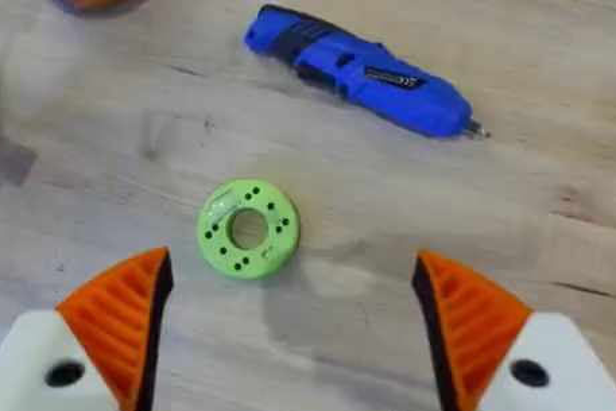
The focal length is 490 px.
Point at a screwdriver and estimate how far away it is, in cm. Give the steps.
Pixel: (360, 70)
Opposite edges: (356, 104), (383, 45)
Size in pixels = sqrt((383 - 356)^2 + (104 - 45)^2) = 65 px
True size: about 5.3 cm
Depth = focal length * true size / size in pixels = 490 * 5.3 / 65 = 40.0 cm
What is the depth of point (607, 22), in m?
0.435
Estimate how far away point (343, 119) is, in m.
0.452
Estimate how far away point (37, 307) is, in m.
0.474
